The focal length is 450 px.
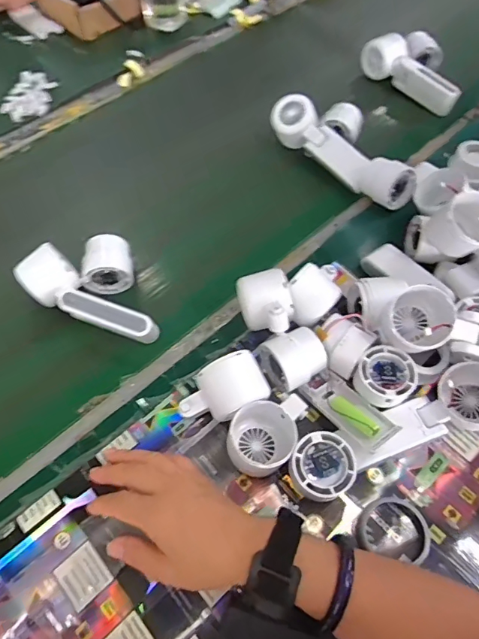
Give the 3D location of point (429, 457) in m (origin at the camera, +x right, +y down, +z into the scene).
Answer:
(0.182, 0.132, 0.431)

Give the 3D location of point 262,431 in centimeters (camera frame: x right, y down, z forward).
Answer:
(2.2, 10.9, 43.6)

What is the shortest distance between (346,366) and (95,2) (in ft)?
2.38

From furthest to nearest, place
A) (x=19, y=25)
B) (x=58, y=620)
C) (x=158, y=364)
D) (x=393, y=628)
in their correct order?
(x=19, y=25)
(x=158, y=364)
(x=58, y=620)
(x=393, y=628)

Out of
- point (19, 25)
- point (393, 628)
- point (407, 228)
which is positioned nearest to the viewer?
point (393, 628)

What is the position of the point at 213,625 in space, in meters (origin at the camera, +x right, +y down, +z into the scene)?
(-0.021, 0.243, 0.358)

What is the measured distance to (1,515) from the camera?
1.300 feet

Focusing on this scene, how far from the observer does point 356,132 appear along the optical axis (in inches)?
24.71

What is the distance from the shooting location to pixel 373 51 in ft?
2.40

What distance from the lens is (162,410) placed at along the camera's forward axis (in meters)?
0.44

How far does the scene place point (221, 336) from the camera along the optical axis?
1.594ft

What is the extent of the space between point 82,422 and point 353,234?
38.5cm

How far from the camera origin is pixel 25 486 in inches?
16.11

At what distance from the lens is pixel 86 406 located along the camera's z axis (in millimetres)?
451

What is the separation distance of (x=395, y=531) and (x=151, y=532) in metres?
0.21

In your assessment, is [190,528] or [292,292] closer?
[190,528]

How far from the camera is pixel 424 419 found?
423 millimetres

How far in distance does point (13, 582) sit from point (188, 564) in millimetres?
154

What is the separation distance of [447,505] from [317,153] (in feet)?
1.50

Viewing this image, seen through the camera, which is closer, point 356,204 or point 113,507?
point 113,507

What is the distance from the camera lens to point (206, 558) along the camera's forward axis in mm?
331

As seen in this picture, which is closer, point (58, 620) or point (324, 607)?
point (324, 607)

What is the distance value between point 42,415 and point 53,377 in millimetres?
45
